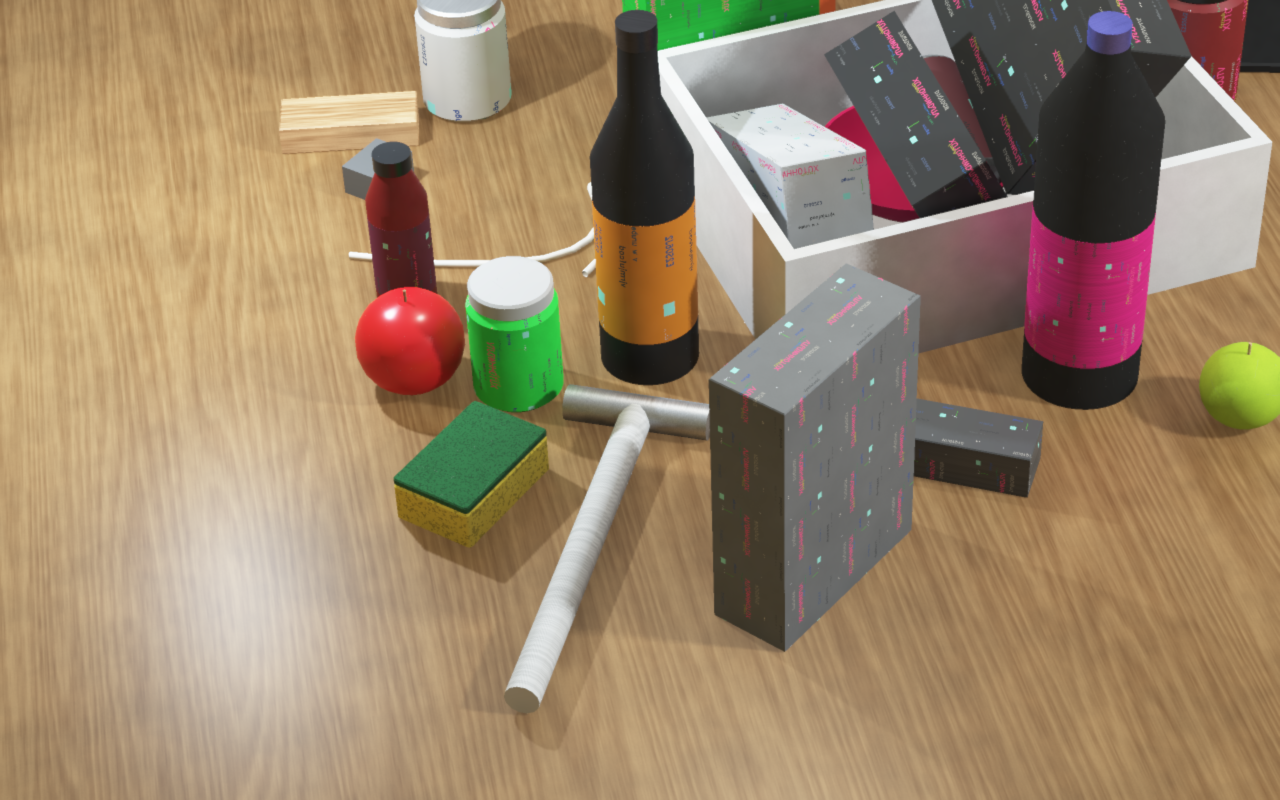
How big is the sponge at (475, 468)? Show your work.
Actual size ≈ 11.0 cm
Edges: (419, 525), (523, 420)
Size in the image = sqrt((523 - 419)^2 + (525 - 420)^2) = 148 px
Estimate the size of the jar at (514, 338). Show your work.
Actual size ≈ 11.6 cm
Edges: (507, 257), (522, 411)
Size in the image = sqrt((522 - 507)^2 + (411 - 257)^2) = 155 px
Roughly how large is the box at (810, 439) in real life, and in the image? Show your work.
Actual size ≈ 24.0 cm
Edges: (803, 633), (816, 288)
Size in the image = sqrt((816 - 803)^2 + (633 - 288)^2) = 345 px
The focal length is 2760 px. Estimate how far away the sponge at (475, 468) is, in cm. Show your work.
Distance from the camera = focal length * actual size / size in the image = 2760 * 11.0 / 148 = 205.1 cm
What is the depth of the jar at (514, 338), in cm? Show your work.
Distance from the camera = focal length * actual size / size in the image = 2760 * 11.6 / 155 = 206.6 cm
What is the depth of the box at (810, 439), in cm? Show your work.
Distance from the camera = focal length * actual size / size in the image = 2760 * 24.0 / 345 = 192.0 cm
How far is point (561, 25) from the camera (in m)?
2.495
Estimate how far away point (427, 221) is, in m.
2.139
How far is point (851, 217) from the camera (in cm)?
208.3
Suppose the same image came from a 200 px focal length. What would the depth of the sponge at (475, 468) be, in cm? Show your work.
Distance from the camera = focal length * actual size / size in the image = 200 * 11.0 / 148 = 14.9 cm
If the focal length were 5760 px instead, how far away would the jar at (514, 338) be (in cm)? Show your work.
Distance from the camera = focal length * actual size / size in the image = 5760 * 11.6 / 155 = 431.1 cm
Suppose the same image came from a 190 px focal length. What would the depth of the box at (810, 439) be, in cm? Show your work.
Distance from the camera = focal length * actual size / size in the image = 190 * 24.0 / 345 = 13.2 cm
